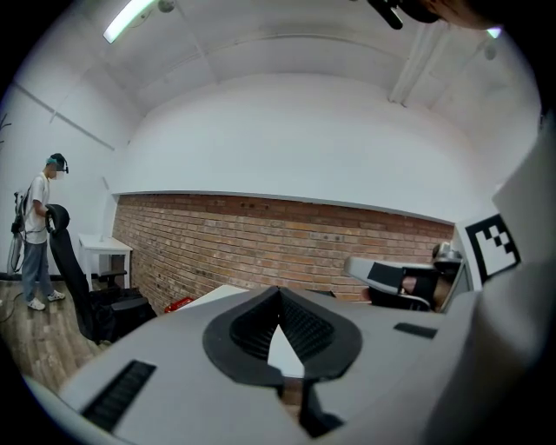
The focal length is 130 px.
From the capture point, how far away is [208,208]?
103.7cm

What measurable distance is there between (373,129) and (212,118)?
59.35 inches

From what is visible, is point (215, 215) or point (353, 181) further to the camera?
point (215, 215)

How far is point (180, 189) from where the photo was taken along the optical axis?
0.941 metres

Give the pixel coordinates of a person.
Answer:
(36, 229)

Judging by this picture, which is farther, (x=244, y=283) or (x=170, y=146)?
(x=170, y=146)

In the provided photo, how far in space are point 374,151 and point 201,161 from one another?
139.7cm

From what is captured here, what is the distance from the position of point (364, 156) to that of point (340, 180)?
30.0cm

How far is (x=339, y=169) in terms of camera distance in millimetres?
815

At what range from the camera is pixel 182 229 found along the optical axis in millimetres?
1040

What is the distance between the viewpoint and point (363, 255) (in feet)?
2.777

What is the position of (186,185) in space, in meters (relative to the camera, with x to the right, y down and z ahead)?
(-0.762, -0.306, 0.938)

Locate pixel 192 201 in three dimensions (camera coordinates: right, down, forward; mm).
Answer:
(-787, -195, 1070)

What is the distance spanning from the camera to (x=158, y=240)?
1.057 metres

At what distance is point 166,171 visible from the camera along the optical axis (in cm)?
100.4

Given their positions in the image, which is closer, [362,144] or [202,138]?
[362,144]

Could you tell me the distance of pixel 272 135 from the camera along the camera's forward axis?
91.8 centimetres

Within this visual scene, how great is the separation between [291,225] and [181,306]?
3.460 feet
